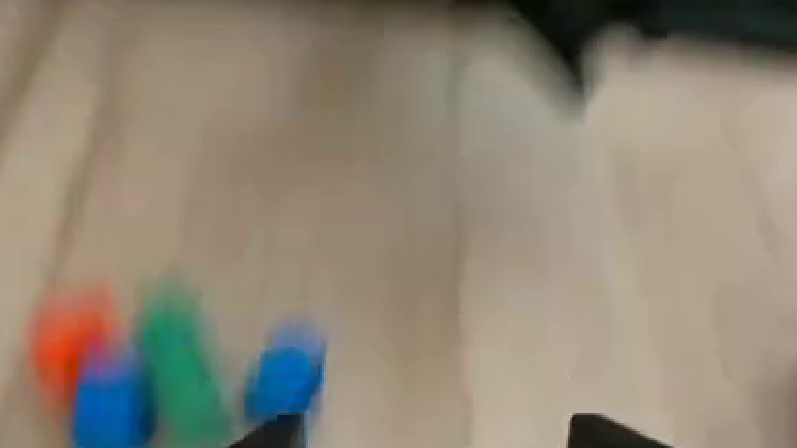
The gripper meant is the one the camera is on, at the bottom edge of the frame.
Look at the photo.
Would you say the small blue block at <285, 380> is left or right of the gripper? Return JSON.
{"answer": "left"}
Is the orange block at <75, 329> on the left or right of the gripper as seen in the photo? Return JSON.
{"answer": "left"}
How far in front of the tool tip does the orange block at <75, 329> sit along the tool axis, ignoring sideways offset? Answer in cm. Return JSON.
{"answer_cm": 15.6}
How far away along the pointing direction is the small blue block at <285, 380> from the gripper fingertips? Answer in cm. Return JSON.
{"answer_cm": 14.7}
